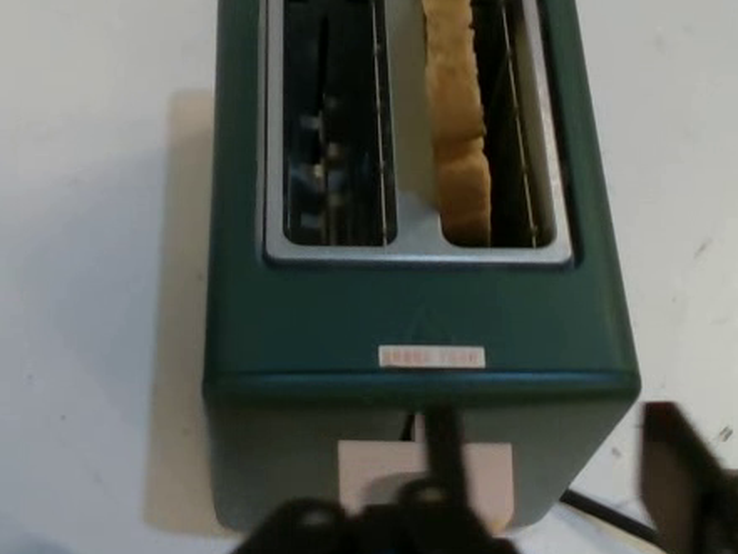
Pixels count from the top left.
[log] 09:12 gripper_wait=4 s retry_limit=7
Q: From the camera, how far is the surface at (461, 282) (cm)? A rough figure will do.
A: 30 cm.
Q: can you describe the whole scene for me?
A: a dark green toaster with a silver-coloured top frame sits on a white, slightly marked surface. one of its two slots holds a slice of bread and the other looks empty. blurry dark parts, probably the gripper, show along the bottom edge, and a black cord runs off at the lower right.
Q: Determine whether the toast at pixel (451, 81) is located at a distance greater than 51 cm from the camera. True or false?
A: False.
Q: Find the distance between the toaster at pixel (405, 330) and the camera. Use cm. A rough figure will do.
A: 29 cm.
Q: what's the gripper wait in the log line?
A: 4 seconds
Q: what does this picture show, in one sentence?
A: a close view from above of a green two-slot toaster with a slice of bread in its right slot.
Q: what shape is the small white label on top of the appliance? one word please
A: rectangular
Q: Depth estimate for the surface at (459, 134), please. Use cm. A rough figure will do.
A: 29 cm.
